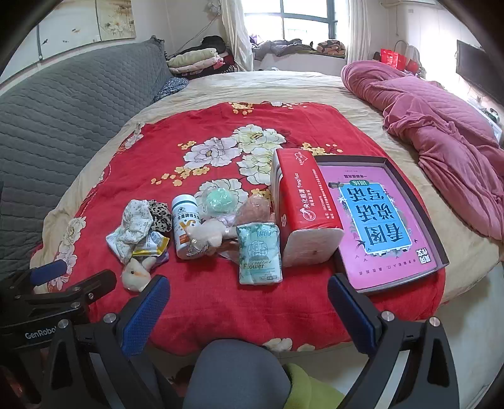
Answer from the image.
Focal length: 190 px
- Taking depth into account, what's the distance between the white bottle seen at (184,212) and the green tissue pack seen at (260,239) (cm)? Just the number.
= 14.3
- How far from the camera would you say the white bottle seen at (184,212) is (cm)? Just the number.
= 30.6
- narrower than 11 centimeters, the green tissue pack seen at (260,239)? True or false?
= true
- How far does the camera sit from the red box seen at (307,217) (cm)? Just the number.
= 22.4
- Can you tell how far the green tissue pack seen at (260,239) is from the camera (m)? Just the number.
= 0.237
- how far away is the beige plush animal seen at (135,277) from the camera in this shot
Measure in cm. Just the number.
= 24.6
